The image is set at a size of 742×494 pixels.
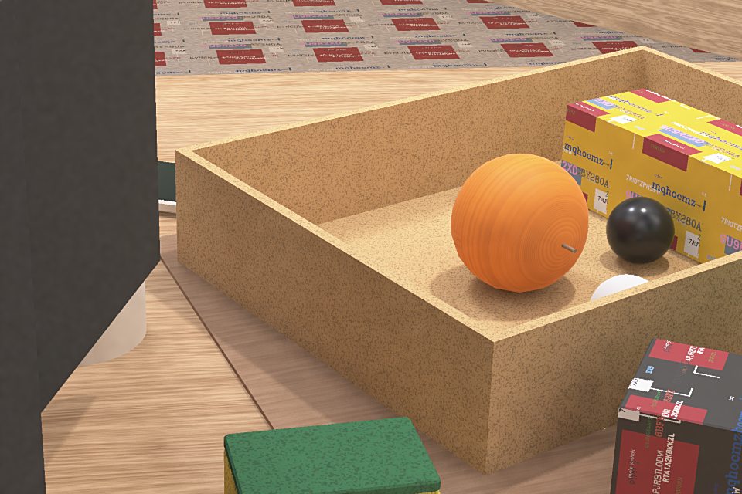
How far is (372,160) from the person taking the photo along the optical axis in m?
1.086

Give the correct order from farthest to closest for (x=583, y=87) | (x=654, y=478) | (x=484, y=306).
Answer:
1. (x=583, y=87)
2. (x=484, y=306)
3. (x=654, y=478)

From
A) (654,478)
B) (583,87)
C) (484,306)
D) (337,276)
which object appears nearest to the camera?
(654,478)

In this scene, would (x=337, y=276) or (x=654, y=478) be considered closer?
(x=654, y=478)

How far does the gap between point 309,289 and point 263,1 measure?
4087mm

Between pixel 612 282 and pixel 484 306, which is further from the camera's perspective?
pixel 484 306

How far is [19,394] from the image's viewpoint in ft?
2.039

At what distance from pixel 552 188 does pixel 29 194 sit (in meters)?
0.369

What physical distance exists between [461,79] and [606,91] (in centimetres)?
20.3

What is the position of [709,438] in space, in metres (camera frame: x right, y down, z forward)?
(0.153, 0.086, 0.738)

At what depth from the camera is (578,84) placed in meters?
1.179

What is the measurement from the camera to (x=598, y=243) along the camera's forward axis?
1062 mm

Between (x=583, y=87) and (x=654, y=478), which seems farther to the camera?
(x=583, y=87)

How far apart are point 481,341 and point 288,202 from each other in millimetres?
298

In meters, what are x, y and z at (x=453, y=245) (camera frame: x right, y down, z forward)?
(0.053, -0.001, 1.053)

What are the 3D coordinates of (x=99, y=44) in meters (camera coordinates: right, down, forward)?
(-0.123, -0.092, 0.740)

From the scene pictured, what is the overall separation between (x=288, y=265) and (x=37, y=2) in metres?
0.290

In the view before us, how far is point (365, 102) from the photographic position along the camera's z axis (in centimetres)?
131.6

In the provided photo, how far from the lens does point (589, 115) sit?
1090 mm

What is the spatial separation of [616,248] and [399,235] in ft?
0.464

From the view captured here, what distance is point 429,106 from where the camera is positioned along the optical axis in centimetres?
109.9

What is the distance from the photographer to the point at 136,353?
920mm

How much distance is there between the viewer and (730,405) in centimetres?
75.1
